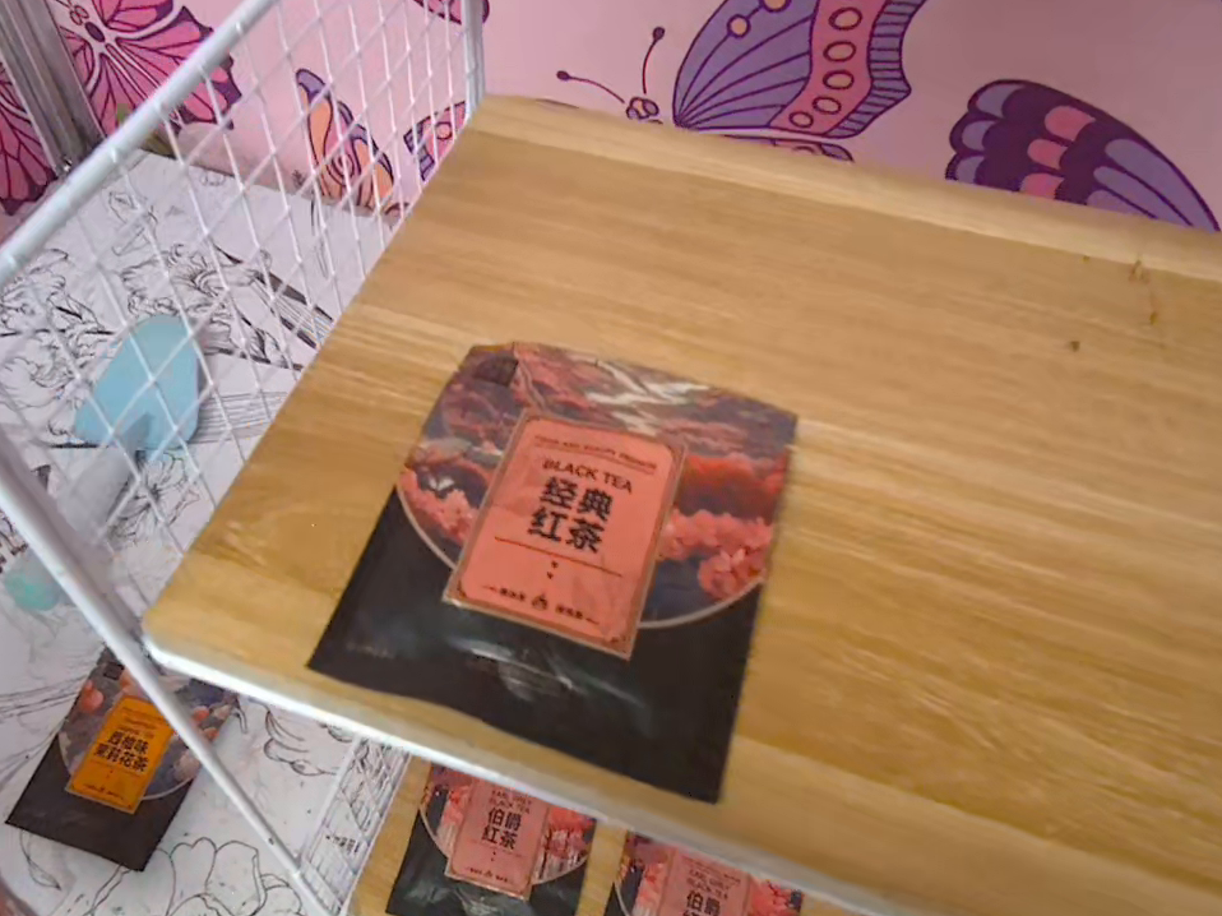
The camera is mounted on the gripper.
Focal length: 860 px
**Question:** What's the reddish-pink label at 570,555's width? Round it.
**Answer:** 4 cm

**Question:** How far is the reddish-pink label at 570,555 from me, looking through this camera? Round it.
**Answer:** 17 cm

